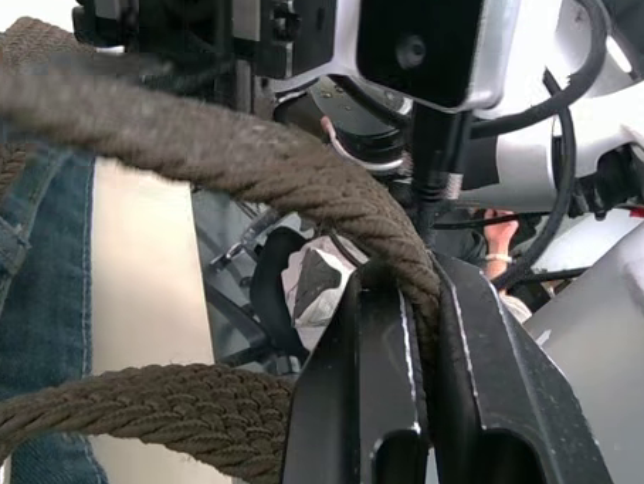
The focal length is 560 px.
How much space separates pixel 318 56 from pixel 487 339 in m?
0.10

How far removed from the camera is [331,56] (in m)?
0.14

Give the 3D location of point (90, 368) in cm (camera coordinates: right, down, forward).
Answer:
(-8.8, 4.8, 22.1)

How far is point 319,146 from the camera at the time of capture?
0.241ft

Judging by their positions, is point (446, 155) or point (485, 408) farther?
point (446, 155)

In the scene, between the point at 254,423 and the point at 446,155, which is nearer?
the point at 254,423

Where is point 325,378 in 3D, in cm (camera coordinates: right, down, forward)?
(0.0, 1.6, 6.6)

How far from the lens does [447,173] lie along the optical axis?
0.523ft

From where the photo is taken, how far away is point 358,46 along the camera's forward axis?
14.2 cm

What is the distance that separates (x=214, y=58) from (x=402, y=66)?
0.04 metres

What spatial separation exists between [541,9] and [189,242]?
26.1 cm

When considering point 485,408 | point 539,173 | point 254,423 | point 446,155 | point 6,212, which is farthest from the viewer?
point 539,173

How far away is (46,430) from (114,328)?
0.542 ft

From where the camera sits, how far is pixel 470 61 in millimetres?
127

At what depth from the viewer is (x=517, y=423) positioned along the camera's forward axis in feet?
0.19

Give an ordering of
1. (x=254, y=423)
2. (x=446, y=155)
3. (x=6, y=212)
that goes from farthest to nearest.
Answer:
(x=6, y=212) → (x=446, y=155) → (x=254, y=423)

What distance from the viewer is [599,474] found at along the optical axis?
5.7cm

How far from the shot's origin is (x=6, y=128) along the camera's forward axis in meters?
0.07

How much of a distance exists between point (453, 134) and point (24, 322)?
0.16m

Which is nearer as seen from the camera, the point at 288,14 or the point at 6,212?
the point at 288,14

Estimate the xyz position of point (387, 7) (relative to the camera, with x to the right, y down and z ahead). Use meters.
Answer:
(0.016, -0.056, 0.133)

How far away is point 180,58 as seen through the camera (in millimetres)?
126

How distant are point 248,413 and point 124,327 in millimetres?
188
